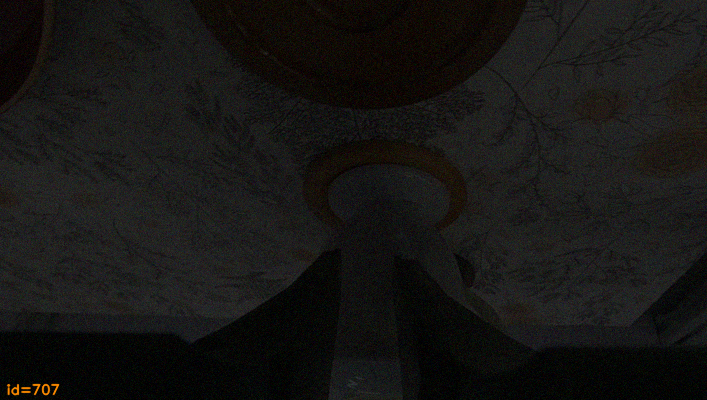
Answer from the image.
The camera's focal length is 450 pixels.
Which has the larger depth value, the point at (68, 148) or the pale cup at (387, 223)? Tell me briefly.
It's the point at (68, 148).

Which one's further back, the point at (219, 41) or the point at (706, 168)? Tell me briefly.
I think the point at (706, 168).

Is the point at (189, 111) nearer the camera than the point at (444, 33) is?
No

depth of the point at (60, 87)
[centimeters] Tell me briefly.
21.2cm from the camera.

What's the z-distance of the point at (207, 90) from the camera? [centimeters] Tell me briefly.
It's 20.3cm away.

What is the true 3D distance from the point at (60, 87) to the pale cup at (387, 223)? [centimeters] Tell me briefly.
Roughly 16.1cm.

